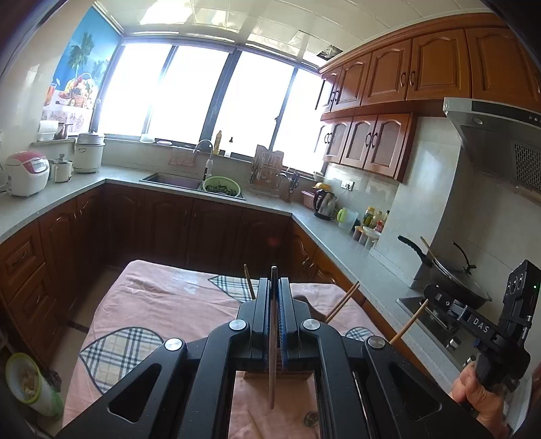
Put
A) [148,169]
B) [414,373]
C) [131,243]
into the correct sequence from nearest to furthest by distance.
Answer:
1. [414,373]
2. [131,243]
3. [148,169]

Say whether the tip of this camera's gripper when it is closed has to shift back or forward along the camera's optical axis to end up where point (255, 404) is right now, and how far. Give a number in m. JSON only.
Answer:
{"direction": "forward", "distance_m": 0.147}

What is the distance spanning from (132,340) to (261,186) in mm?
1618

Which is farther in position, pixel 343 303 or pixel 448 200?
pixel 448 200

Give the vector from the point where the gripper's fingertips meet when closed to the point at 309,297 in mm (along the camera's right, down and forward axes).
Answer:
(123, 189, 535)

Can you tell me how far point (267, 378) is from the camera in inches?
13.37

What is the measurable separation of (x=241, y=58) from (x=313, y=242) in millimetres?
1951

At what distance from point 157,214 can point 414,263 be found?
1.569 metres

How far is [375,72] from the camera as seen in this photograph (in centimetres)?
96.8

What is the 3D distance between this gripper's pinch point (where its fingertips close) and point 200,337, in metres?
0.365

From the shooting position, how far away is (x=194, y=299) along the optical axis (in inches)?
19.68

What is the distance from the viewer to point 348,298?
1.210 ft

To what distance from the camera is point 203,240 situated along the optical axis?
1441 millimetres

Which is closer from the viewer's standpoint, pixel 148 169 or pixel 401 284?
pixel 401 284

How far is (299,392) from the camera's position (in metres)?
0.322

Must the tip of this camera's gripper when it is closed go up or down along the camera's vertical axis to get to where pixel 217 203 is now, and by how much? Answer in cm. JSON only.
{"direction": "up", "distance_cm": 21.8}

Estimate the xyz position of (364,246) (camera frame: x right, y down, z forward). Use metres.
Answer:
(0.579, 0.100, 1.228)

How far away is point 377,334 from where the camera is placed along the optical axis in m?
0.534

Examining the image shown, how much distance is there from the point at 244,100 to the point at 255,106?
0.430 ft

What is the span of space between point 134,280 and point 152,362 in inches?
21.45

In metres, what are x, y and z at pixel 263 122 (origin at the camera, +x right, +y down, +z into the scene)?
(-0.098, -1.098, 1.908)

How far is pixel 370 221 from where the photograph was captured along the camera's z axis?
1409 millimetres

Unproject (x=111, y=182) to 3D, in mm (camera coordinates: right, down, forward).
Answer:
(-1118, -333, 1088)

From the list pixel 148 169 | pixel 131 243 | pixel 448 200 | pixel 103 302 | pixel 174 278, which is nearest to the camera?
pixel 103 302

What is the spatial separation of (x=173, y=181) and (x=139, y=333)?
1.515m

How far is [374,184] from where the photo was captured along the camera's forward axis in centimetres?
148.5

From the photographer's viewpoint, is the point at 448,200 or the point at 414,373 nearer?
the point at 414,373
